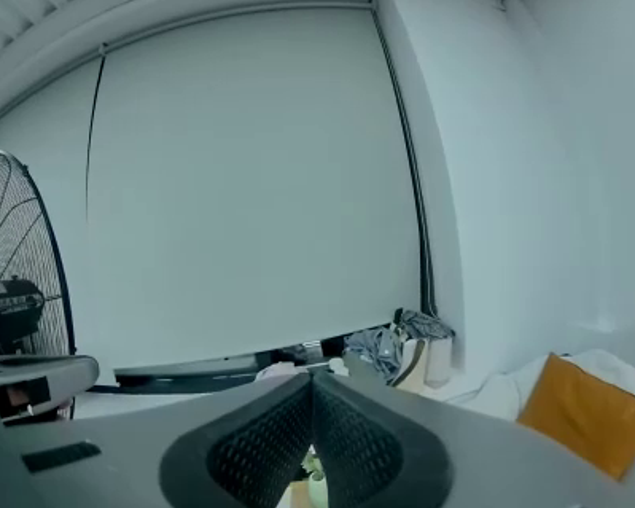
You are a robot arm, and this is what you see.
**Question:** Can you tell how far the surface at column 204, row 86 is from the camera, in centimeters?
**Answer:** 93.4 centimeters, roughly.

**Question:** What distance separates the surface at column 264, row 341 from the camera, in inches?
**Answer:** Roughly 39.3 inches from the viewpoint.

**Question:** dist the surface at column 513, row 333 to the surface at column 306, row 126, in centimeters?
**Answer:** Estimated: 130.2 centimeters.

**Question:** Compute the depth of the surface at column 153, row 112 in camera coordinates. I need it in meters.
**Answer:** The surface at column 153, row 112 sits about 0.908 meters away.

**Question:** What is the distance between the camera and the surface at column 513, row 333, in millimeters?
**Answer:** 863 millimeters.

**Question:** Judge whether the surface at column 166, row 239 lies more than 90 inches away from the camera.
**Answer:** no

